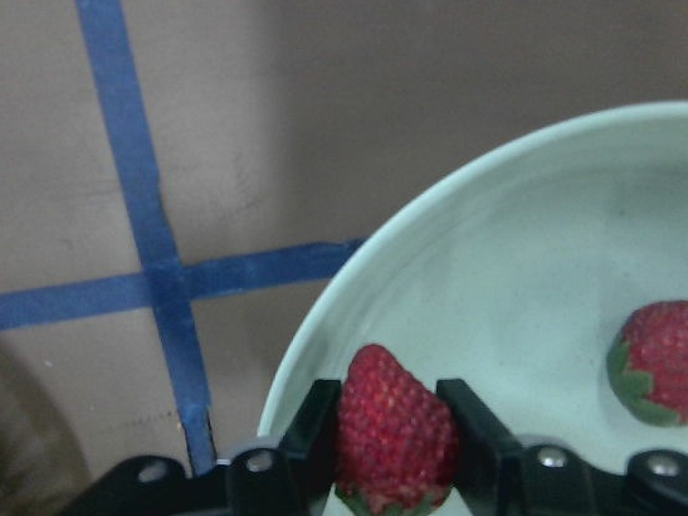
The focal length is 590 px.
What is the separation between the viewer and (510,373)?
0.167 metres

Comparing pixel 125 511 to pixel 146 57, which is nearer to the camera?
pixel 125 511

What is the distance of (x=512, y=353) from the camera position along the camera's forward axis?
16.5 cm

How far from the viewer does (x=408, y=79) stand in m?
0.144

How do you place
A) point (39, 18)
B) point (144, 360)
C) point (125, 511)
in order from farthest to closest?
point (144, 360) > point (39, 18) > point (125, 511)

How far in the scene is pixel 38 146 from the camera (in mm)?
141

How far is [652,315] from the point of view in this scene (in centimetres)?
15.1

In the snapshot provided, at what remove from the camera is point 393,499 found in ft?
0.406

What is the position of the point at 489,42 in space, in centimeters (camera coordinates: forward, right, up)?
(14.4, 3.6, 5.3)

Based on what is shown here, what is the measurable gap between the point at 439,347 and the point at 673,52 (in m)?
0.097

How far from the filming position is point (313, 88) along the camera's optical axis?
0.469 ft

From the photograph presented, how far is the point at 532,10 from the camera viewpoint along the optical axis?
0.468ft

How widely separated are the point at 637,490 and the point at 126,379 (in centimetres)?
12.6

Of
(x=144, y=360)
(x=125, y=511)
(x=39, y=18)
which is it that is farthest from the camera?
(x=144, y=360)

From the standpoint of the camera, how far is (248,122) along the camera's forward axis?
14.4 cm

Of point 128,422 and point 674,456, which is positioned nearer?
point 674,456

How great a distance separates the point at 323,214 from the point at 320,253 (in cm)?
1.1

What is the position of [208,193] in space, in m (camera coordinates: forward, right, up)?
(0.148, -0.034, 0.016)

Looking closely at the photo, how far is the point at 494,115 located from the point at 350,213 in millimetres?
44

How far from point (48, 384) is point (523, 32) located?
0.154 m

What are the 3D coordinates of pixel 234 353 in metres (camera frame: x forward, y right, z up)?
(0.161, -0.030, -0.026)

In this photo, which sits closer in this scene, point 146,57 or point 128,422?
point 146,57
